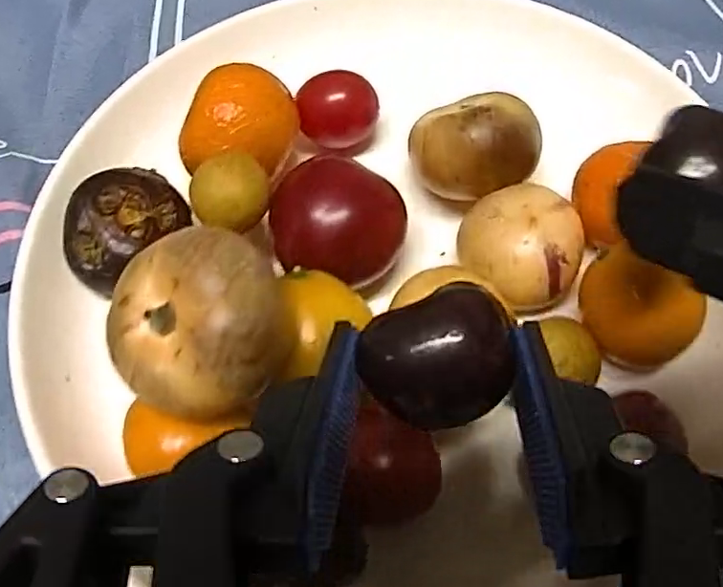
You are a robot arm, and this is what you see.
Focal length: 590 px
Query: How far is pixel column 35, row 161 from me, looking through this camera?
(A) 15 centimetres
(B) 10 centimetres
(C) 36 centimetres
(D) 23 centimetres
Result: D
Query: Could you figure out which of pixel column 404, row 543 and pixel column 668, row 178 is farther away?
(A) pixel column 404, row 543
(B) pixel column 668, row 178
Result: A
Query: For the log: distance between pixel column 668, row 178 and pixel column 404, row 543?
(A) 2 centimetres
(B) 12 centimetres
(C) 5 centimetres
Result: B
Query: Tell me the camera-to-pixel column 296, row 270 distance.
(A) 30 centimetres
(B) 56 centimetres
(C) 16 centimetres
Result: C
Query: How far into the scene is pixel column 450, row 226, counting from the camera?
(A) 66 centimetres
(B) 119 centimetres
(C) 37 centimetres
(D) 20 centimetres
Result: D
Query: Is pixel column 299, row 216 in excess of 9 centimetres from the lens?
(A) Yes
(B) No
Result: A
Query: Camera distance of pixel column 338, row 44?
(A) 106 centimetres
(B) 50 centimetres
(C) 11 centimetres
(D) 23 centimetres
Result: D
